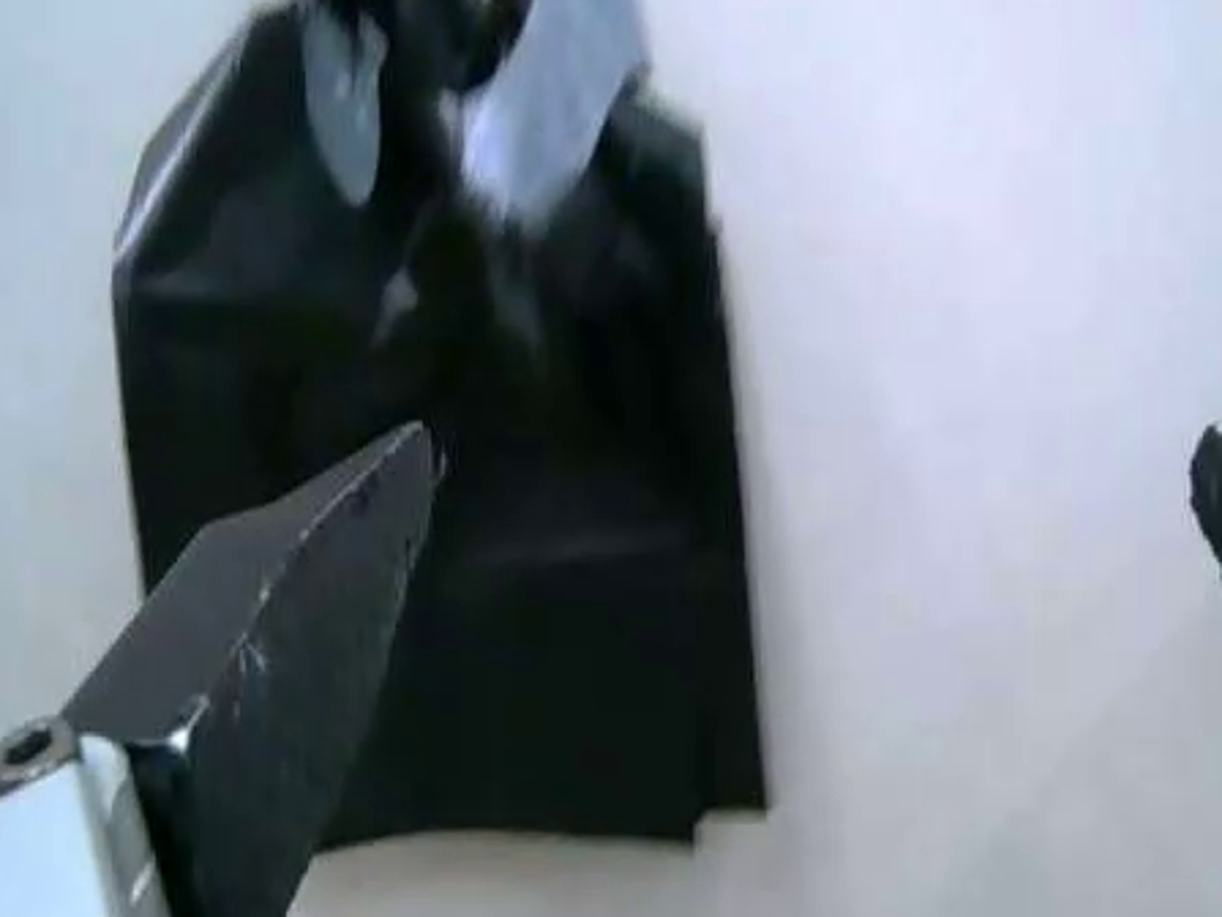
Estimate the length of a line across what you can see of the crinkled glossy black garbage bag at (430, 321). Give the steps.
True size ≈ 31.4 cm
Edges: (120, 346), (721, 299)
Apparent size = √((721 − 120)² + (346 − 299)²) = 603 px
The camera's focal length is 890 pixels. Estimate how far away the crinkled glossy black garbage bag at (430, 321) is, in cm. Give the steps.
Depth = focal length × true size / apparent size = 890 × 31.4 / 603 = 46.3 cm
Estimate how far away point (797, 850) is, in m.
0.545
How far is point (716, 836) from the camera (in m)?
0.551
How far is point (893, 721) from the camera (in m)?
0.521
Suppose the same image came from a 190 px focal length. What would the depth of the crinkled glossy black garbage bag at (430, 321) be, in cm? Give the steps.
Depth = focal length × true size / apparent size = 190 × 31.4 / 603 = 9.9 cm
